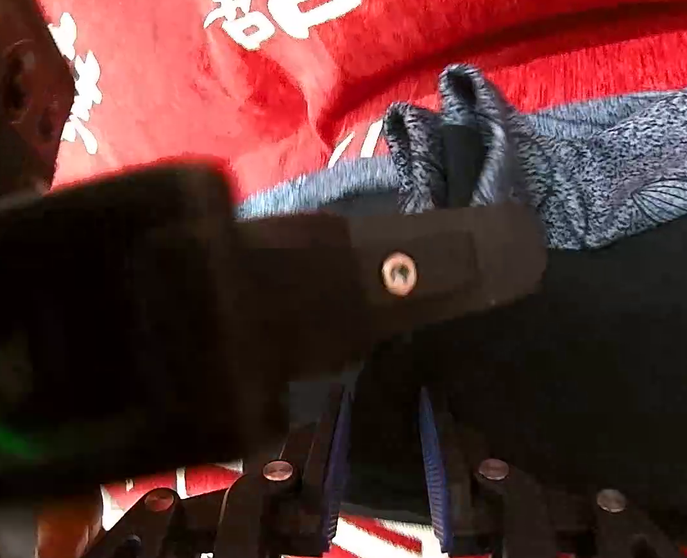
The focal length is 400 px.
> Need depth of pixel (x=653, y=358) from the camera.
Pixel (x=653, y=358) sits about 10.1 cm away.
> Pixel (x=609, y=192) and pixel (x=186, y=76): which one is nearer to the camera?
Closer: pixel (x=609, y=192)
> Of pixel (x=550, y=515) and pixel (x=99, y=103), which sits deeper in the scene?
Pixel (x=99, y=103) is the farther one.
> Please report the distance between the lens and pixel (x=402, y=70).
That's 26.0 cm.
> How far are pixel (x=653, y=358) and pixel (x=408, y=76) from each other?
Straight line: 24.6 cm.
